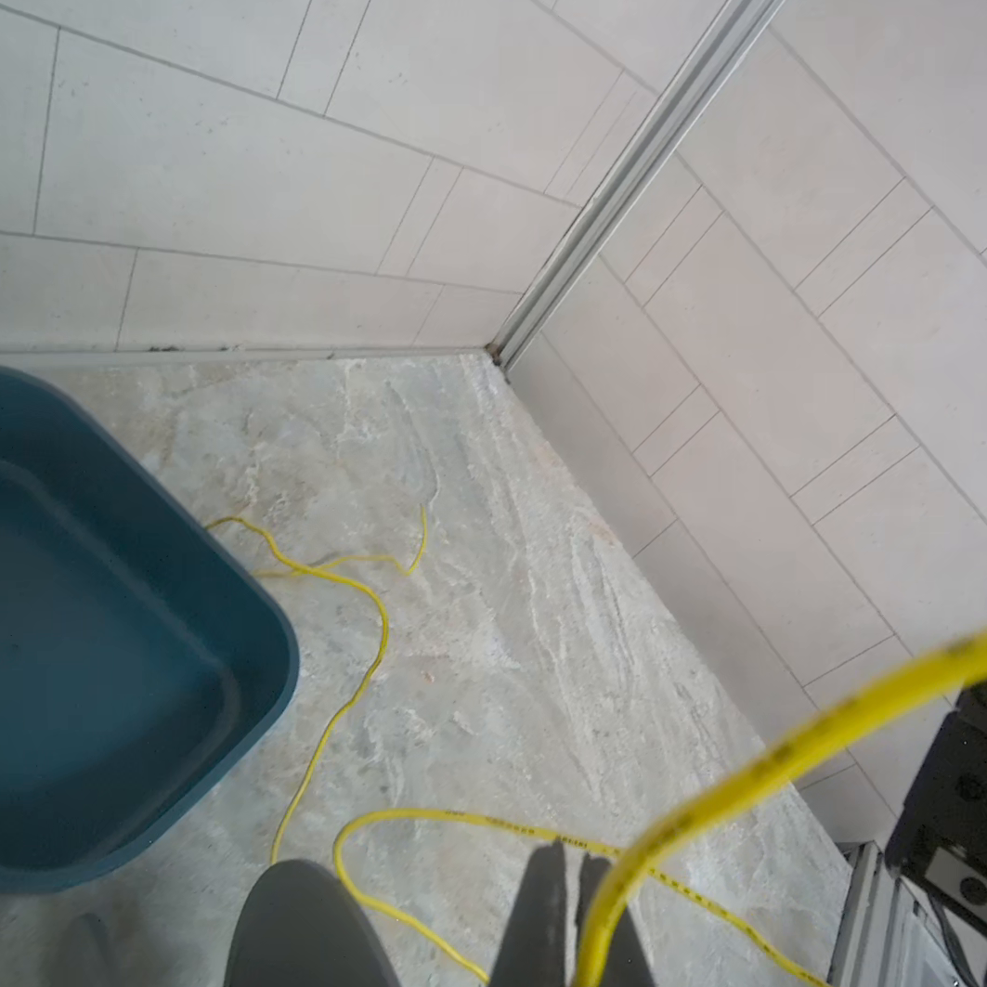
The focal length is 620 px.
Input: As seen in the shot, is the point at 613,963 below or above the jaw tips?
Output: below
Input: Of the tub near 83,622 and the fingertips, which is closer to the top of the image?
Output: the tub near 83,622
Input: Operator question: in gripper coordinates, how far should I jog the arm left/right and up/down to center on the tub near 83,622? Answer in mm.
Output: left: 263 mm / down: 116 mm
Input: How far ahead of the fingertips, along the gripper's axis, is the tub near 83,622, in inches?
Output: 9.1 in
